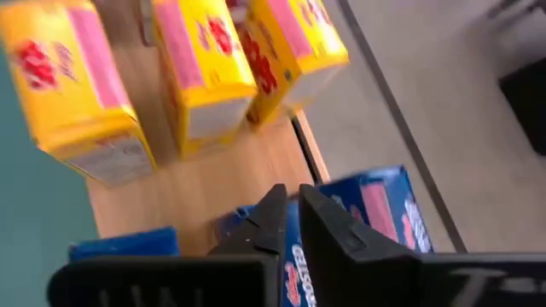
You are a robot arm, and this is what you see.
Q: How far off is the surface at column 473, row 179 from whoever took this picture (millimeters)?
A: 1609 mm
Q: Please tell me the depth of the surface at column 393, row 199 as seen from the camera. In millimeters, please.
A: 158 mm
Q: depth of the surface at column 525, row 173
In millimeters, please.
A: 1770 mm
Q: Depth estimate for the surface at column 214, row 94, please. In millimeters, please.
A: 148 mm
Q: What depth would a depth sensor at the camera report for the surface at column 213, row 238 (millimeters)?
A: 241 mm
